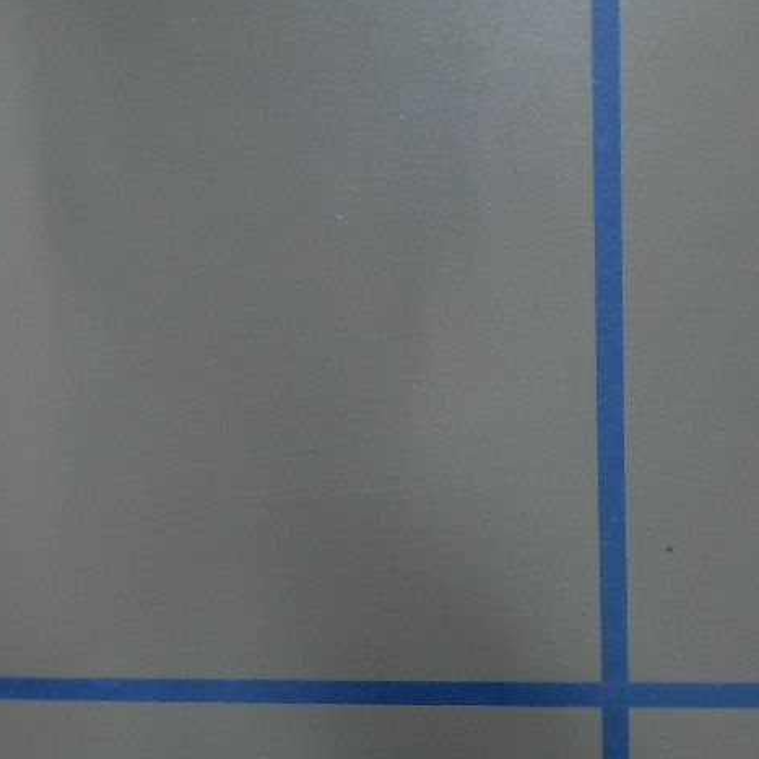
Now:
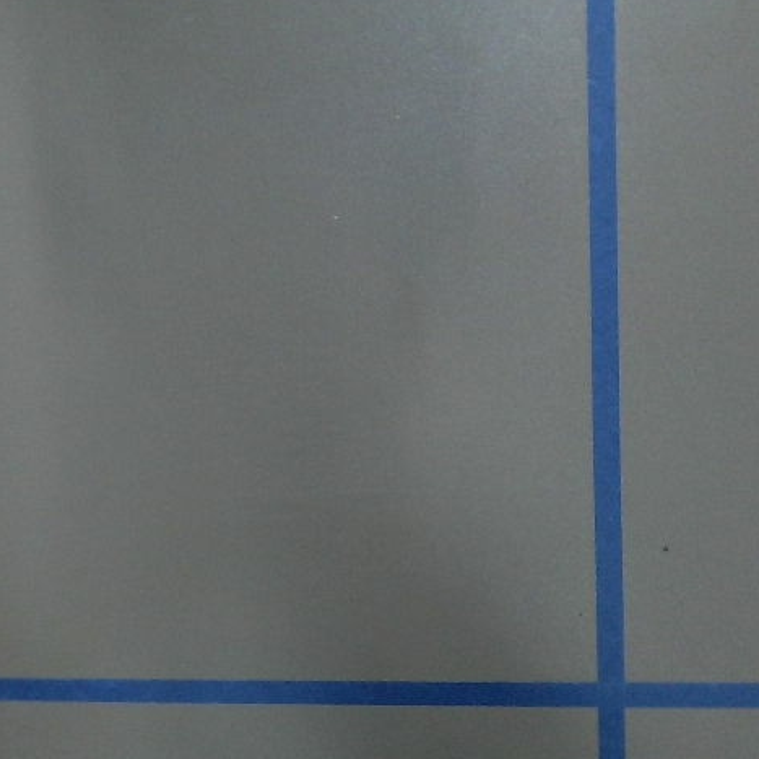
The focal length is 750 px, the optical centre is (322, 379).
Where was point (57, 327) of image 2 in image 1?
[62, 326]
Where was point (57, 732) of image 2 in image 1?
[61, 730]
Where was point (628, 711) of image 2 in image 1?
[632, 711]
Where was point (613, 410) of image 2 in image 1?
[617, 410]
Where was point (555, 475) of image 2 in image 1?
[559, 475]
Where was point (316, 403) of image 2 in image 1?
[320, 403]
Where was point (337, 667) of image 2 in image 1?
[340, 666]
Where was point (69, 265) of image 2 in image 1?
[73, 264]
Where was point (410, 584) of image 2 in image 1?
[414, 583]
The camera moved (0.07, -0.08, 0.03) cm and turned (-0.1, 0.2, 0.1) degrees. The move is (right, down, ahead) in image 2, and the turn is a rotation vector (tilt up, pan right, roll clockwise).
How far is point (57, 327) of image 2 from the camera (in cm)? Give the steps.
In image 1: (62, 326)
Lens distortion: small
Without the rotation = (62, 326) rotated by (0.1, -0.2, -0.1) degrees = (59, 325)
Parallax in x = 59 − 57 = 2 px, too small to triangulate
Depth by eye ≈ 31.0 cm
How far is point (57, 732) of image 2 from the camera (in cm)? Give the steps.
In image 1: (61, 730)
Lens distortion: small
Without the rotation = (61, 730) rotated by (0.1, -0.2, -0.1) degrees = (59, 729)
Parallax in y = 729 − 732 = -3 px, too small to triangulate
Depth by eye ≈ 31.8 cm
